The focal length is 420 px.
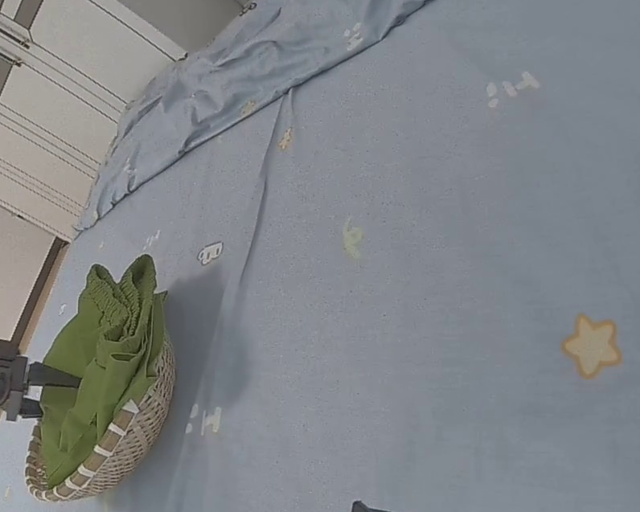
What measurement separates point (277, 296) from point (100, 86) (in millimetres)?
1292

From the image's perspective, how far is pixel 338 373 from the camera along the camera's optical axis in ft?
1.123

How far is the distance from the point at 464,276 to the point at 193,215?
0.470 metres

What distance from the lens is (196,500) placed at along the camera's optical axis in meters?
0.341

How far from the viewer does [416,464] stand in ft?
0.876

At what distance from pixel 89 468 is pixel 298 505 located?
0.210m

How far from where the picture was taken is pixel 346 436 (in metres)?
0.306

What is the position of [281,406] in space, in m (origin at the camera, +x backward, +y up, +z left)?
(-0.355, -0.130, 0.028)

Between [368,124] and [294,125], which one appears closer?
[368,124]

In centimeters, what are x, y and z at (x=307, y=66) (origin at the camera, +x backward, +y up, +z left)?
(-63.8, 28.8, 0.5)

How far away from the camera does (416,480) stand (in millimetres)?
260

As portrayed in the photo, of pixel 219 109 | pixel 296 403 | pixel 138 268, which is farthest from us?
pixel 219 109

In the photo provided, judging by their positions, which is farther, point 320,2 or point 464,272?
point 320,2

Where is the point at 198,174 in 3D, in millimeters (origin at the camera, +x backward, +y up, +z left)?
(-740, 153, 211)

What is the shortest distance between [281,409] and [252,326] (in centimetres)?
10.8

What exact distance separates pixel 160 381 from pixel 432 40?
0.496m

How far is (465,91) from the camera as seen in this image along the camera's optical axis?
1.389 feet

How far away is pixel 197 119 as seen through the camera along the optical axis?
792mm

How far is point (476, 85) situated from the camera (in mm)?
418

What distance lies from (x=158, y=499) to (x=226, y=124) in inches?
24.97

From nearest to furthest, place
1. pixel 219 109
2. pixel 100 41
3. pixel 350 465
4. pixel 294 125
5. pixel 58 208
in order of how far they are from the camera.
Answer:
pixel 350 465 < pixel 294 125 < pixel 219 109 < pixel 100 41 < pixel 58 208

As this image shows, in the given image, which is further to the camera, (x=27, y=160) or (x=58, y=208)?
(x=58, y=208)

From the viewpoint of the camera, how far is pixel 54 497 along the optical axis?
0.330 metres
